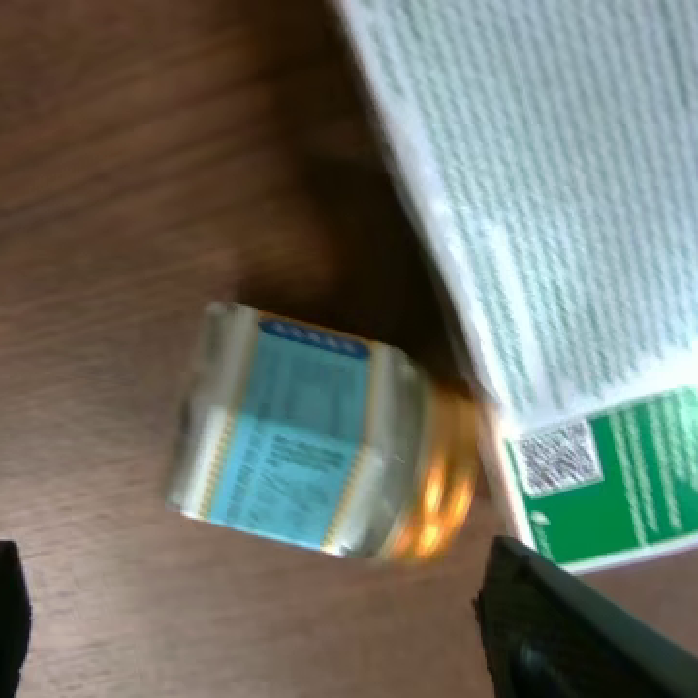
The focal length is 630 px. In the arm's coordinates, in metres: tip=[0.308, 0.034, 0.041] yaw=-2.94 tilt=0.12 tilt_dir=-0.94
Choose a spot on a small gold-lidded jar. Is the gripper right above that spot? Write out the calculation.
Small gold-lidded jar: at (328, 444)
Going straight down, the gripper lands at: (260, 517)
Error right in the picture ≈ 0.011 m
Error up in the picture ≈ 0.014 m
Picture right, in the arm's axes = (cos(yaw), sin(yaw)) = (cos(-2.94), sin(-2.94)) = (-0.980, -0.200)
Picture up, in the arm's axes = (-sin(yaw), cos(yaw)) = (0.200, -0.980)
Move = error right × picture right + error up × picture up = 0.011 × (-0.980, -0.200) + 0.014 × (0.200, -0.980) = (-0.008, -0.016) m
Target = tip + move = (0.308, 0.034) + (-0.008, -0.016) = (0.300, 0.018) m
Distance to move = √((-0.008)² + (-0.016)²) = 0.018 m
Lined up (within 0.02 m)? 0.018 < 0.02, so yes
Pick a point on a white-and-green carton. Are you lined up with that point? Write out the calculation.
White-and-green carton: at (549, 97)
Going straight down, the gripper lands at: (260, 517)
Error right in the picture ≈ 0.041 m
Error up in the picture ≈ 0.068 m
Picture right, in the arm's axes = (cos(yaw), sin(yaw)) = (cos(-2.94), sin(-2.94)) = (-0.980, -0.200)
Picture up, in the arm's axes = (-sin(yaw), cos(yaw)) = (0.200, -0.980)
Move = error right × picture right + error up × picture up = 0.041 × (-0.980, -0.200) + 0.068 × (0.200, -0.980) = (-0.027, -0.075) m
Target = tip + move = (0.308, 0.034) + (-0.027, -0.075) = (0.281, -0.041) m
Distance to move = √((-0.027)² + (-0.075)²) = 0.080 m
Lined up (within 0.02 m)? 0.080 ≥ 0.02, so no
